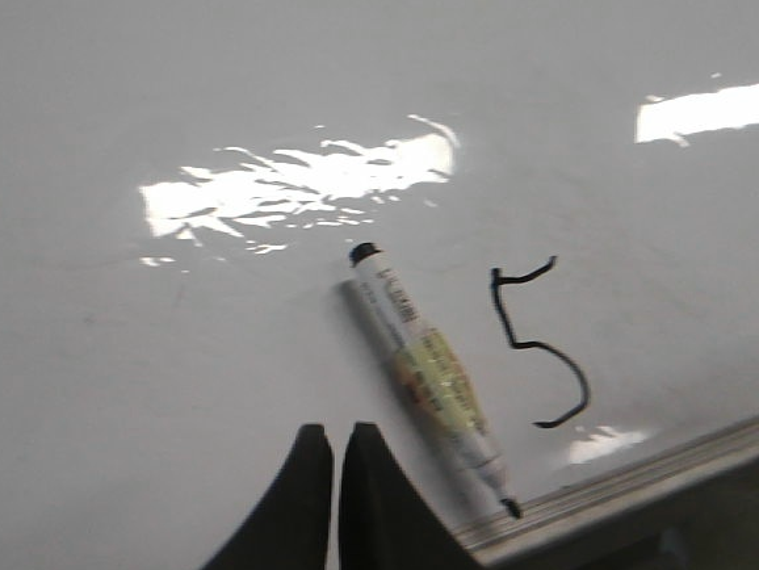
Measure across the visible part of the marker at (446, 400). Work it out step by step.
Actual size ≈ 13.7 cm
Opposite edges: (353, 249), (519, 517)
Size in pixels = √((519 - 353)² + (517 - 249)²) = 315 px
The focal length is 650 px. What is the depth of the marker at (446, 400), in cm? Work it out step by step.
Distance from the camera = focal length × actual size / size in pixels = 650 × 13.7 / 315 = 28.3 cm
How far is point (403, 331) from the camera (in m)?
0.28
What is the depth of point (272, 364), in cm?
28.1
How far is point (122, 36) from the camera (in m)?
0.31
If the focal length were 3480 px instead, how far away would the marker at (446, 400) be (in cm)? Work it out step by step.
Distance from the camera = focal length × actual size / size in pixels = 3480 × 13.7 / 315 = 151.4 cm
